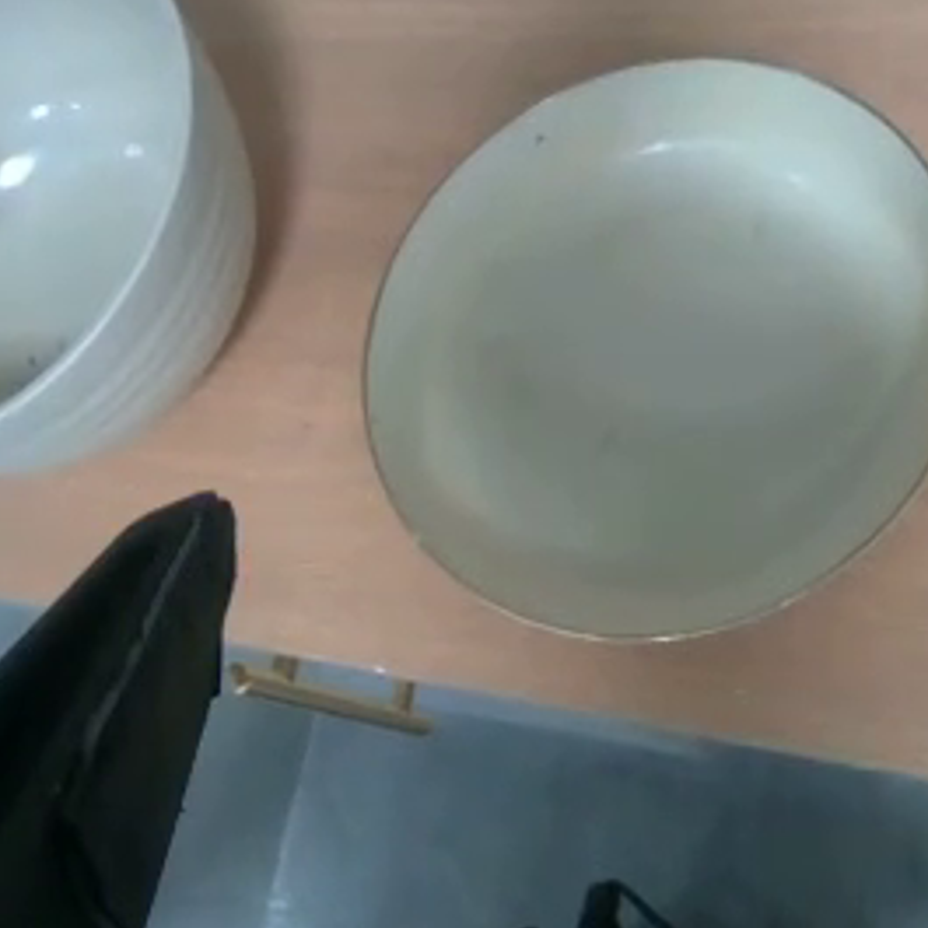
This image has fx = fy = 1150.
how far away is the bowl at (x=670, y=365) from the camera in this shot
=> 298 millimeters
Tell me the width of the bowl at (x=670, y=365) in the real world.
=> 153 millimeters
